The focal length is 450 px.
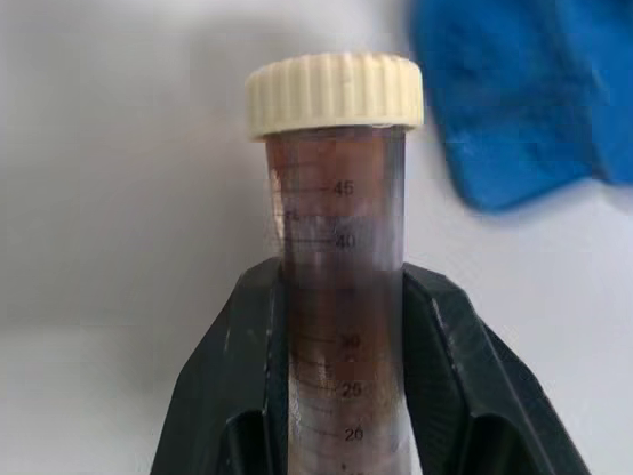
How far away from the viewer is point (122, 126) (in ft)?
0.33

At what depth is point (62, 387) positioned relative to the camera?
0.10 metres

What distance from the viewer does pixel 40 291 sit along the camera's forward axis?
0.322ft

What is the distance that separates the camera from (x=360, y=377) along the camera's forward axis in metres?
0.08

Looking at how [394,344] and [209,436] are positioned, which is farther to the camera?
[394,344]

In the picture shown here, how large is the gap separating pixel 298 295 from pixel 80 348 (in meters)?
0.06

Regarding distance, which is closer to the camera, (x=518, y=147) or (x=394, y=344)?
(x=394, y=344)

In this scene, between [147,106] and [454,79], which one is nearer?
[147,106]

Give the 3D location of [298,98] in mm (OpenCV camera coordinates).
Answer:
(-3, -22, 72)

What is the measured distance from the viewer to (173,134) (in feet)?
0.34

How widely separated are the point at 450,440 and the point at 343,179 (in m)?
0.04

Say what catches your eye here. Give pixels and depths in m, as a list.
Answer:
- brown tube [339,247]: 0.078 m

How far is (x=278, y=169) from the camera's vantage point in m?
0.08

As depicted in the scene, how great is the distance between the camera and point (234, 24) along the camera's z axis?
0.11m

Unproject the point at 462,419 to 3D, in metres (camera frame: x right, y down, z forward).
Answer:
(0.020, 0.025, 0.061)

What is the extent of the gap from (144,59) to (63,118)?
0.02 metres

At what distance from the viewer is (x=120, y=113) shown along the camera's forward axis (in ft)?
0.33

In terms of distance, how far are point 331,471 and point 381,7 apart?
0.11 metres
